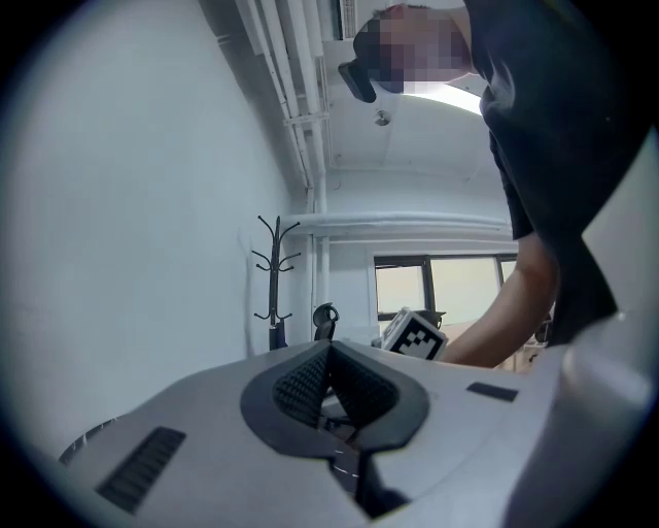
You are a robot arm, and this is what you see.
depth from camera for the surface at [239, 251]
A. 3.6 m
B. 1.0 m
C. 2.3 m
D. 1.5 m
B.

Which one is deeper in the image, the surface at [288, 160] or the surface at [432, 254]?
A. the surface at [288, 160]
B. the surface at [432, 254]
B.

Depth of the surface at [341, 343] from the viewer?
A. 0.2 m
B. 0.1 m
B.

